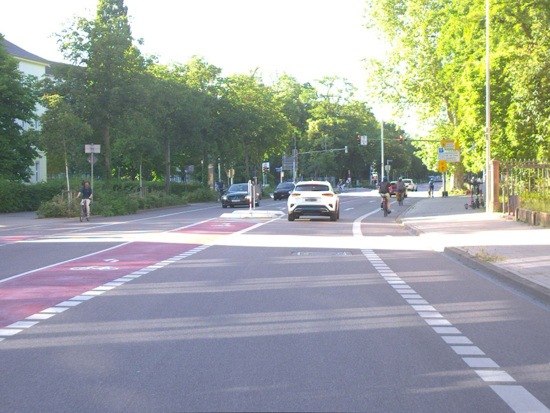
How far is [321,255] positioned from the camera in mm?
24415

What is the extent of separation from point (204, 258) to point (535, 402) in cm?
1524

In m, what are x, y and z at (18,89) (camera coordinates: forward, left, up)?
(64.67, 14.11, 6.38)

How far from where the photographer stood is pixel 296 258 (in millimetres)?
22977

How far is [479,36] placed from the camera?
178ft

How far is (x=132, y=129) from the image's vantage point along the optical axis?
60052 mm

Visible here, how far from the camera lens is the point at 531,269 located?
18.7m

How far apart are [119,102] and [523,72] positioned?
24.1 metres

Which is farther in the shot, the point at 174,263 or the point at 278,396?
the point at 174,263

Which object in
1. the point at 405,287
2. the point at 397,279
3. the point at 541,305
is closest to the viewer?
the point at 541,305

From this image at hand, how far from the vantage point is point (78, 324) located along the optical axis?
12.5 meters

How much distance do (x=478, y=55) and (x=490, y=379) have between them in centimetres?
4963

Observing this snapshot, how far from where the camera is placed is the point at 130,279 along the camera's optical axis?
18064 mm

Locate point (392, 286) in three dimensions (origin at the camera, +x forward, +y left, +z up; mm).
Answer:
(17268, -1711, -1167)

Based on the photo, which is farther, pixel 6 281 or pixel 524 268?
pixel 524 268

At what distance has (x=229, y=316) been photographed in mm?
13424

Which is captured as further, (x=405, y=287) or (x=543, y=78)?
(x=543, y=78)

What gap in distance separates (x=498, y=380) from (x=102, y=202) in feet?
138

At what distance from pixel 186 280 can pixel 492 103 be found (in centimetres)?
3187

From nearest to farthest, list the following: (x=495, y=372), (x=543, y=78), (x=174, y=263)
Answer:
(x=495, y=372)
(x=174, y=263)
(x=543, y=78)

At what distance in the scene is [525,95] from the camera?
47758mm

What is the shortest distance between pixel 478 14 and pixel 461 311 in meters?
49.5

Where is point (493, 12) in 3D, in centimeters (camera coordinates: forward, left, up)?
(5243, -972, 855)
